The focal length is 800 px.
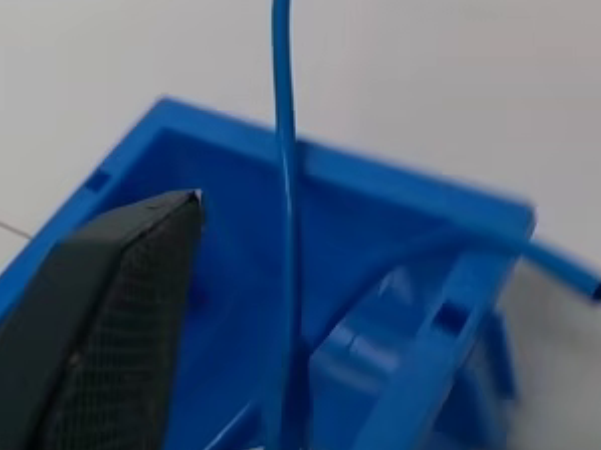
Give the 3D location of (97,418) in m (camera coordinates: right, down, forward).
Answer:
(-0.017, 0.016, 0.071)

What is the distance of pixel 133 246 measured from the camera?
0.08 metres

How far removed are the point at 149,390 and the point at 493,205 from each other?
11.5 centimetres

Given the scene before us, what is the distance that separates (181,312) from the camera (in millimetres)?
97

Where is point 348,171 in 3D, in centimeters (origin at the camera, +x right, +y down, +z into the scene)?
(1.2, -1.3, 19.4)

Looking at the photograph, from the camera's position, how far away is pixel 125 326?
7.7 cm

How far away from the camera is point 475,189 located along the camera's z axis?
0.597ft

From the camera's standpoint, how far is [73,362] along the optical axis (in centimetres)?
6.7

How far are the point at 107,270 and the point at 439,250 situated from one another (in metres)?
0.12

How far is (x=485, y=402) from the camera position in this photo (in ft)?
0.67

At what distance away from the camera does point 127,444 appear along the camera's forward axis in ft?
0.25

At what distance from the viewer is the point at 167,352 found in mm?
90

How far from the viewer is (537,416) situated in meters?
0.22

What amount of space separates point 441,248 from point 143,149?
8.8cm

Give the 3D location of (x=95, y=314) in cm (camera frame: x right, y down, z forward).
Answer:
(-1.8, 0.8, 7.1)
